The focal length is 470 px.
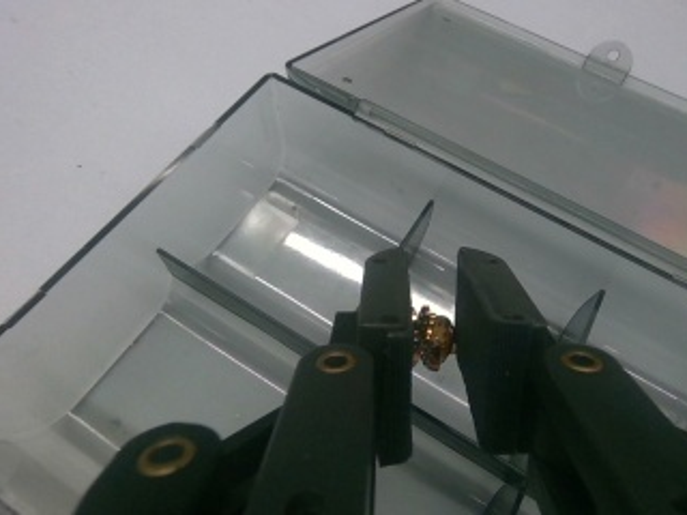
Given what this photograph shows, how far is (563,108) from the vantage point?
0.198 m

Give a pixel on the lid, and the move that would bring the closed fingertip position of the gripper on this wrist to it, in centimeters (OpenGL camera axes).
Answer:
[617, 162], offset (9.6, 4.6, -7.3)

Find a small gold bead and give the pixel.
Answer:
(436, 342)

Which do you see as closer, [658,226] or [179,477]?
[179,477]

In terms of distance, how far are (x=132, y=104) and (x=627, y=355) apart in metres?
0.214

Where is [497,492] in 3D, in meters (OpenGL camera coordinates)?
(0.044, -0.067, -0.129)

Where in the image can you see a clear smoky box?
(65,355)

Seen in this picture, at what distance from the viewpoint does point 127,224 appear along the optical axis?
12.5cm

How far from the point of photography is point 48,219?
17.5cm

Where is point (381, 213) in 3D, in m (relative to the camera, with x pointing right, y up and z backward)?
(0.014, 0.016, -0.174)

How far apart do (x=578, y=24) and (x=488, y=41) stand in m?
0.053

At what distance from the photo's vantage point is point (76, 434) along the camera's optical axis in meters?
0.141

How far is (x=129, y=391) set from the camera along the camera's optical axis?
146 millimetres

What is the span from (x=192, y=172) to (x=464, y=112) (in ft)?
0.394

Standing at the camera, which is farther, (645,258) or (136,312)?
(136,312)

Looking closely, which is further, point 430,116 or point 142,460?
point 430,116

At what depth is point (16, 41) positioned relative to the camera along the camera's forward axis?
218 mm

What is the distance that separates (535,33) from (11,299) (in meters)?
0.243

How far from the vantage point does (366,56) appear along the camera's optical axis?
214 millimetres

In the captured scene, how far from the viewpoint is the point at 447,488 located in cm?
13.2
